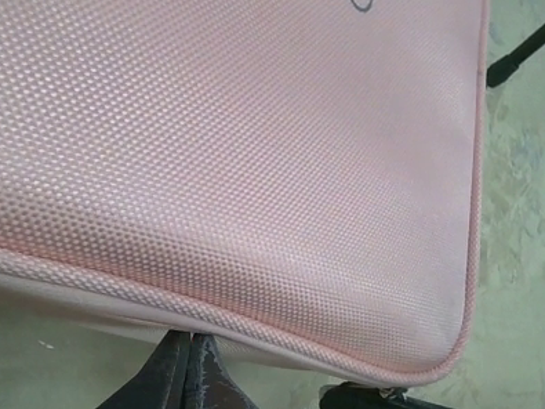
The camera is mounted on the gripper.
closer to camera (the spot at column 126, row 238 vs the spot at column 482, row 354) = The spot at column 126, row 238.
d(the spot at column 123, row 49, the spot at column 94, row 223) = 4.1 centimetres.
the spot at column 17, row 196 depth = 10.1 centimetres.
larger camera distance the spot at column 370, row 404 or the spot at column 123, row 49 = The spot at column 370, row 404.
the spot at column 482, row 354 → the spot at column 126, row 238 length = 38.7 centimetres.
